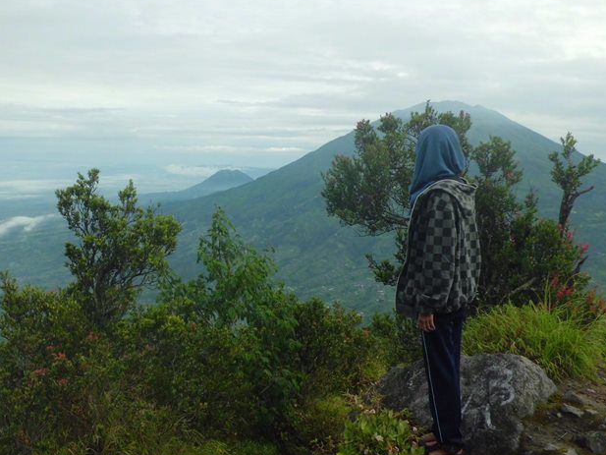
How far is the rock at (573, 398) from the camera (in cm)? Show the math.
Edges: (562, 393), (587, 403)
True size ≈ 29.2 cm
Apparent size = √((587 − 562)² + (403 − 393)²) = 27 px
Focal length ≈ 480 px
Distance = focal length × true size / apparent size = 480 × 29.2 / 27 = 519.1 cm
